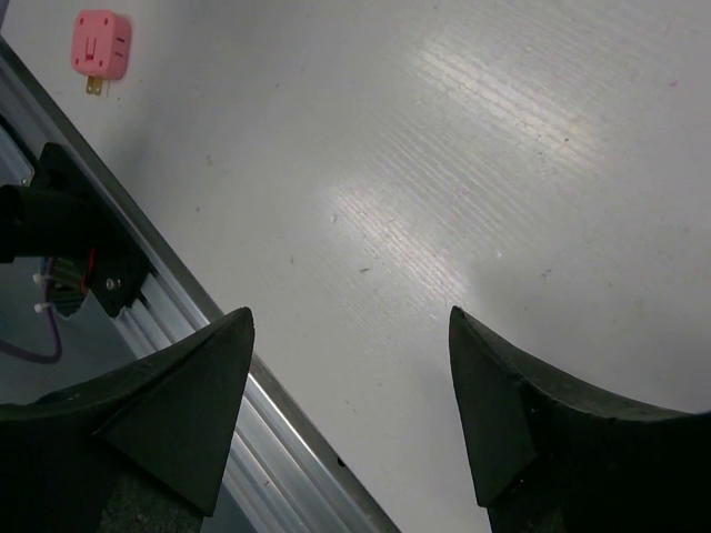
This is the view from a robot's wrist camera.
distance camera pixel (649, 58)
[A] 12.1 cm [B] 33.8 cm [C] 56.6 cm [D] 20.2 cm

D

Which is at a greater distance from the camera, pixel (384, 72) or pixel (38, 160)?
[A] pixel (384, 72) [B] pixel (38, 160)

B

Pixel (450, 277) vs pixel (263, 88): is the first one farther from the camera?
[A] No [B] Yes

A

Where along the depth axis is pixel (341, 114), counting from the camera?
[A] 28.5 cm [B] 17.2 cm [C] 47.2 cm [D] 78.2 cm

A

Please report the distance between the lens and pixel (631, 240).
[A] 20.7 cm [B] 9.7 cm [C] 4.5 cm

A

